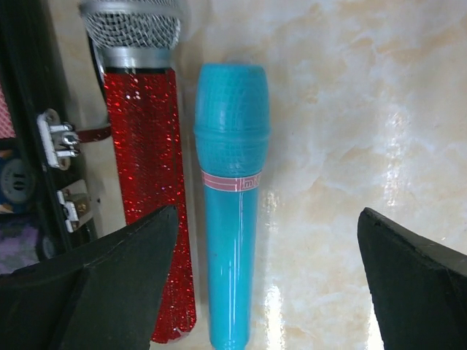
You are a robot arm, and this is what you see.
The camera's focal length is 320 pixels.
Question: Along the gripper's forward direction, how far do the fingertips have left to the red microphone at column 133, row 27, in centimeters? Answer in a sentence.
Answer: The gripper's remaining advance to be level with the red microphone at column 133, row 27 is 7.0 cm.

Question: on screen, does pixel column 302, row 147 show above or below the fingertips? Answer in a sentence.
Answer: Pixel column 302, row 147 appears above the fingertips in the image.

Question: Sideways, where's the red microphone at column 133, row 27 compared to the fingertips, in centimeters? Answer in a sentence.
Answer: The horizontal offset in the image from the tool tip to the red microphone at column 133, row 27 is 6.3 cm to the left.

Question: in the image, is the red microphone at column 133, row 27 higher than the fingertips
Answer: Yes.

